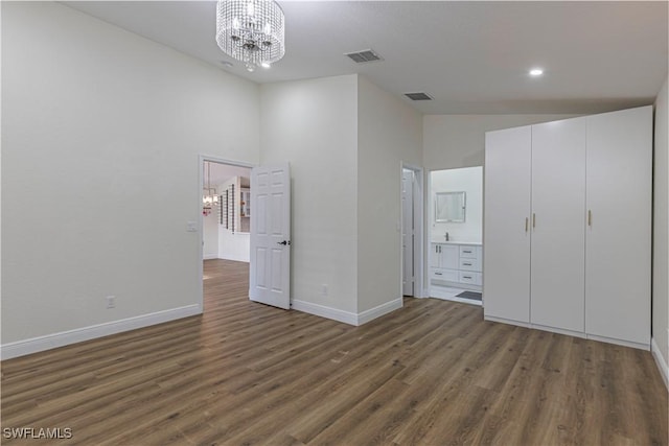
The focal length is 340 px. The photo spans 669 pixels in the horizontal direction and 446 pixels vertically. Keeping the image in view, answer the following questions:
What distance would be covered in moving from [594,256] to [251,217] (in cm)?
453

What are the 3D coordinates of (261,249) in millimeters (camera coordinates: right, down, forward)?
(-1123, 404, 5211)

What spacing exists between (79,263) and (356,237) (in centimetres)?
301

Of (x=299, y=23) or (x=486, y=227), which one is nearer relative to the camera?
(x=299, y=23)

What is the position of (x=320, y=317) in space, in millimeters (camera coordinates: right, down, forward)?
(-189, 1263, 4523)

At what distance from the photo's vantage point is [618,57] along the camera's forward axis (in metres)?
3.04

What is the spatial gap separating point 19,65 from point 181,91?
1540mm

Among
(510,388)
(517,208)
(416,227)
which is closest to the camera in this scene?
(510,388)

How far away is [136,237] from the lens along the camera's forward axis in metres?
3.89

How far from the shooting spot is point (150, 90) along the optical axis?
3980 mm

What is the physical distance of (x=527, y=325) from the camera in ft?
13.7

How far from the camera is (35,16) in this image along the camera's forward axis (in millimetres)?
3146

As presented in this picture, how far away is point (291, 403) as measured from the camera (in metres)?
2.42

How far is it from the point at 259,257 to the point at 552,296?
396 centimetres

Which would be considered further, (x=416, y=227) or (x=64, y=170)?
(x=416, y=227)

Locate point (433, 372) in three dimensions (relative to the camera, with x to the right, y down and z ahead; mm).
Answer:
(866, 1311, 2955)

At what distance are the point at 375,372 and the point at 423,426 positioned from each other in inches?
31.3

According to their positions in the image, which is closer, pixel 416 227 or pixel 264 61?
pixel 264 61

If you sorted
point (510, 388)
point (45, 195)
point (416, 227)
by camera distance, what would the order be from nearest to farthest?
point (510, 388)
point (45, 195)
point (416, 227)

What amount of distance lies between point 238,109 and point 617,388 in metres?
5.29

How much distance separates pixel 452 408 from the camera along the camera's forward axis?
7.83 ft

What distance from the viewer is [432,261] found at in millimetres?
7055

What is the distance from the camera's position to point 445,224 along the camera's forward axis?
7.40 m
